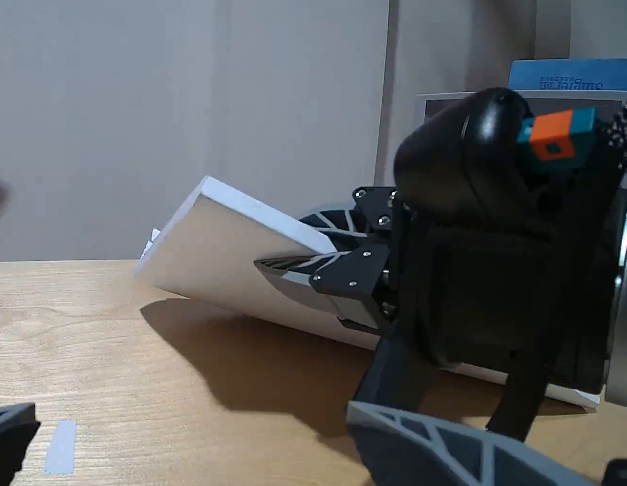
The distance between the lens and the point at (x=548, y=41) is 187.7 centimetres.
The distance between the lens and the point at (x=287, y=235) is 24.0 centimetres.
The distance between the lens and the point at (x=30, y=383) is 25.5 centimetres.
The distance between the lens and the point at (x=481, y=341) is 17.5 centimetres.
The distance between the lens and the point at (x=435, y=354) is 18.6 centimetres.
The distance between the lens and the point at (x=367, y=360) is 35.3 centimetres.
